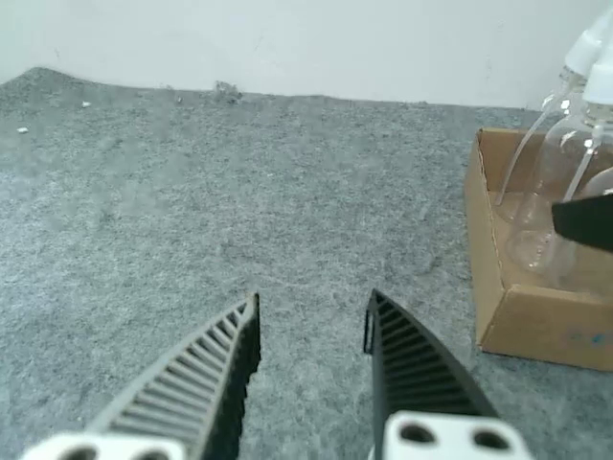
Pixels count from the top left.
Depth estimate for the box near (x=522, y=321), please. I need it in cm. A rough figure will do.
That's 25cm.

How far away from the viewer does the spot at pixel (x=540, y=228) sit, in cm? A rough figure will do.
Roughly 32cm from the viewpoint.

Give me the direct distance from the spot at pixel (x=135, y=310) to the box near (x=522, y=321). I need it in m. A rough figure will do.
I get 0.25m.

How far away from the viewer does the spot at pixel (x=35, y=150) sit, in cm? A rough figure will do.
Around 47cm.

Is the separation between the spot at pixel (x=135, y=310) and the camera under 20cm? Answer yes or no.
no

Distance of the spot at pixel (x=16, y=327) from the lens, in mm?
About 299mm.

